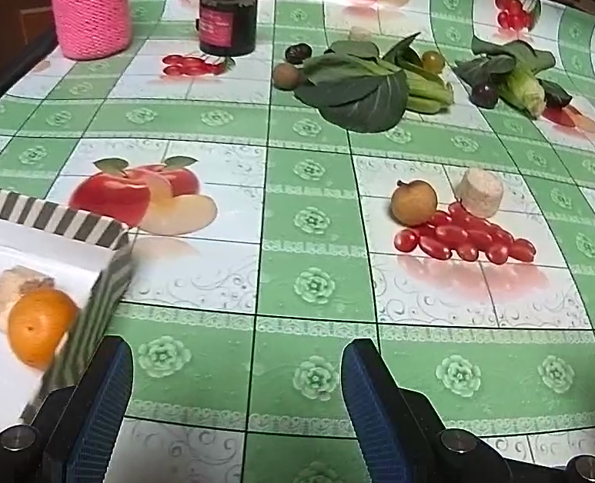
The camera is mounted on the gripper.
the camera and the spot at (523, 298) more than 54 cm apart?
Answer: no
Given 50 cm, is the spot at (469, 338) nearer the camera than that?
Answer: yes
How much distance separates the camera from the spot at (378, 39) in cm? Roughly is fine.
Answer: 51 cm
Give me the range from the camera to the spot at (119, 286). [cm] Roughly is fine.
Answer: 21 cm
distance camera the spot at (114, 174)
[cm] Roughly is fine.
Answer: 29 cm
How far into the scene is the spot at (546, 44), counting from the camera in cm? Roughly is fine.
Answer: 54 cm
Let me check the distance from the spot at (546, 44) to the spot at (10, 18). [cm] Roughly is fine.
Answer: 132 cm
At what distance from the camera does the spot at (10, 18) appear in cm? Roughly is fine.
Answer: 107 cm
